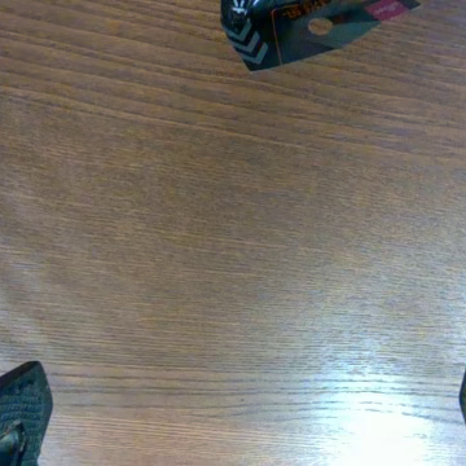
I want to know the distance between the gripper fingertips and the small dark packet. Give it in centimetres. Digits only. 14.0
